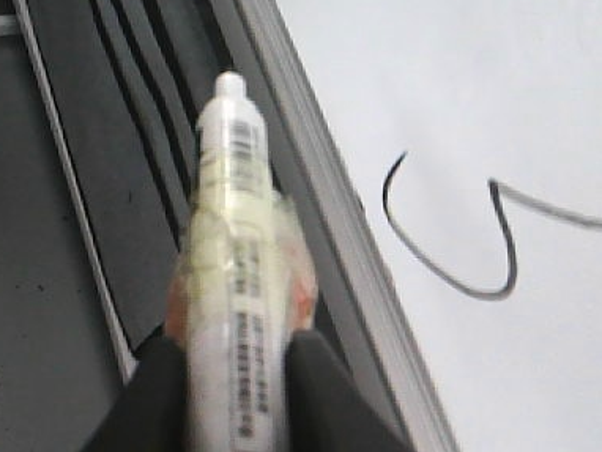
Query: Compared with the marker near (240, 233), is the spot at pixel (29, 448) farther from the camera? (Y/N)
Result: Y
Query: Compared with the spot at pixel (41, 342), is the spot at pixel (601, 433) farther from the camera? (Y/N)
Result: N
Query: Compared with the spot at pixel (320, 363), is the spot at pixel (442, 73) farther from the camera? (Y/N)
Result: Y
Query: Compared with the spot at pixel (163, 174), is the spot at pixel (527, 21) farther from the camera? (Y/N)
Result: N
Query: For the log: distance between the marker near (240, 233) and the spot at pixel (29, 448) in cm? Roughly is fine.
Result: 100
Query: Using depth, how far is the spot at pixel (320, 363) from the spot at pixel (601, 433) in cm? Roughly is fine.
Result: 24
